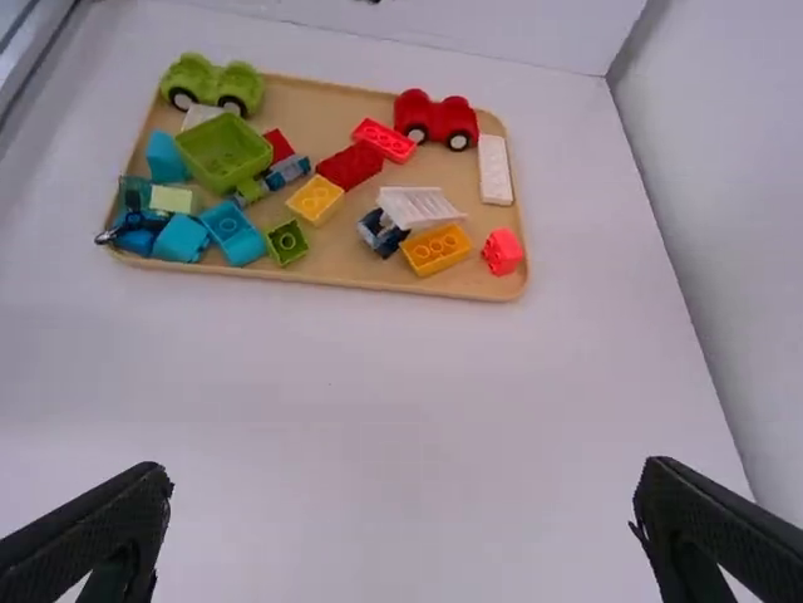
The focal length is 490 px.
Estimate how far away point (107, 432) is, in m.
0.339
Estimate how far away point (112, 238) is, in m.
0.390
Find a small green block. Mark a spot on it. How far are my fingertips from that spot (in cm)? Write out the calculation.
Where the fingertips would meet: pixel (406, 487), depth ≈ 9.5 cm
Small green block: pixel (289, 245), depth ≈ 42.9 cm
Forward = object depth - fingertip depth = 42.9 - 9.5 = 33.4 cm
Right of the fingertips ≈ -10.0 cm
Down from the fingertips ≈ -8.9 cm
Total distance = sqrt(forward^2 + right^2 + down^2) = sqrt(33.4^2 + (-10.0)^2 + (-8.9)^2) = 36.0 cm
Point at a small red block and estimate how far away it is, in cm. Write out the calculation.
Pixel: (394, 145)
Edge pixels: (358, 125), (410, 156)
Size in pixels = sqrt((410 - 358)^2 + (156 - 125)^2) = 61 px
True size ≈ 6.8 cm
Depth = focal length * true size / size in pixels = 490 * 6.8 / 61 = 54.6 cm
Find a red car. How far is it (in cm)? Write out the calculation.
Pixel: (447, 122)
Edge pixels: (394, 113), (476, 127)
Size in pixels = sqrt((476 - 394)^2 + (127 - 113)^2) = 83 px
True size ≈ 9.2 cm
Depth = focal length * true size / size in pixels = 490 * 9.2 / 83 = 54.3 cm
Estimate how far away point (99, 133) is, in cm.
47.2
